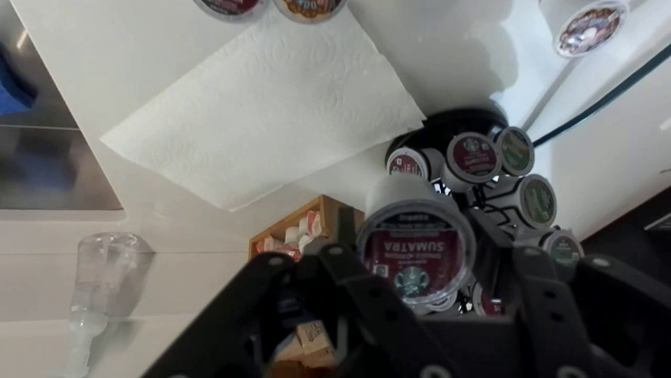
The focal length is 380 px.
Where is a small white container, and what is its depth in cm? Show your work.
Location: (472, 167)
Opposite edges: (464, 191), (480, 134)
Size in the image = √((480 - 464)² + (191 - 134)²) = 59 px
Real size ≈ 5.4 cm
Depth = focal length × real size / size in the image = 380 × 5.4 / 59 = 34.8 cm
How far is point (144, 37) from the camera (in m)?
0.298
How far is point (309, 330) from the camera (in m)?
0.455
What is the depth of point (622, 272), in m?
0.113
